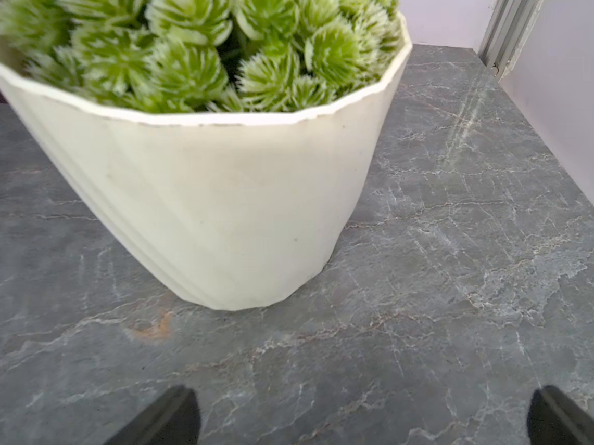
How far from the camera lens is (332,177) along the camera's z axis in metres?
0.118

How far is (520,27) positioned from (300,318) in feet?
1.359

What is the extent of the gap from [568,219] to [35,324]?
0.332m

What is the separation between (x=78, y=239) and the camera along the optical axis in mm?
215

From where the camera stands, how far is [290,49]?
0.349 feet

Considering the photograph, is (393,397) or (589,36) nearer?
(393,397)

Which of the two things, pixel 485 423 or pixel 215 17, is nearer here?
pixel 215 17

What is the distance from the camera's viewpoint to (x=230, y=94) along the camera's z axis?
10.6 centimetres

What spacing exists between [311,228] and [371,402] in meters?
0.085

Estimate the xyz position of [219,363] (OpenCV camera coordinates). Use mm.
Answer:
(-34, 61, 174)

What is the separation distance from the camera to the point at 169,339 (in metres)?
0.181

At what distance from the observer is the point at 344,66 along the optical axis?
10.8 cm

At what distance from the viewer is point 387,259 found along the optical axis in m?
0.210

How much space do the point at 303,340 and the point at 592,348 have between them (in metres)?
0.165

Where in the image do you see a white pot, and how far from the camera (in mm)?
(210, 209), 112 mm

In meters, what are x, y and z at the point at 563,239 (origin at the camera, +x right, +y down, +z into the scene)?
(0.192, 0.012, 0.224)

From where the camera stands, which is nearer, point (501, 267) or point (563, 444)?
point (563, 444)

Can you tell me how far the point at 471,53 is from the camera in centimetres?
39.1
